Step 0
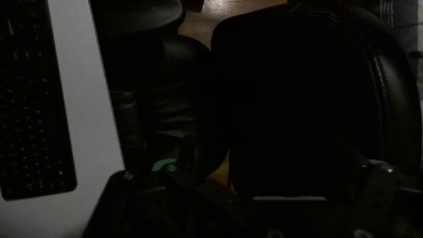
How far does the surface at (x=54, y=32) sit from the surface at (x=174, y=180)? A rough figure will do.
19 in
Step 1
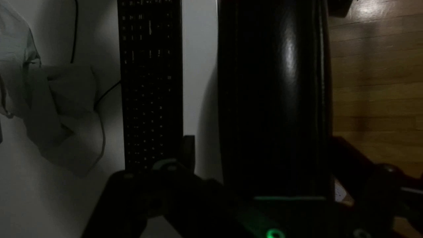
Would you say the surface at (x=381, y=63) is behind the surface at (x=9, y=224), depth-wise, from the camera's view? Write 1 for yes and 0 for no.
1
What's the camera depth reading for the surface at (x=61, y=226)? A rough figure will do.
27 in
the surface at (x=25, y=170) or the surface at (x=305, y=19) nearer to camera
The surface at (x=305, y=19)
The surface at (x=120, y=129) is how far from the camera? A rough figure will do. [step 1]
22 in
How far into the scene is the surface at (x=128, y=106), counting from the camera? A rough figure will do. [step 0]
31 in
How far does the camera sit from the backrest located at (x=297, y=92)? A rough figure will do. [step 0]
16 in
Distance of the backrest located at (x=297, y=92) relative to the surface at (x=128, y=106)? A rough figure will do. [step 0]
22 in
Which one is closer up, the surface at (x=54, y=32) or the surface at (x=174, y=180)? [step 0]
The surface at (x=174, y=180)
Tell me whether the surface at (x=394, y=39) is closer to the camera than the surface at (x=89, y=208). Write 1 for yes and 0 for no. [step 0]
1
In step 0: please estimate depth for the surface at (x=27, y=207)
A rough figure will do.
20 in
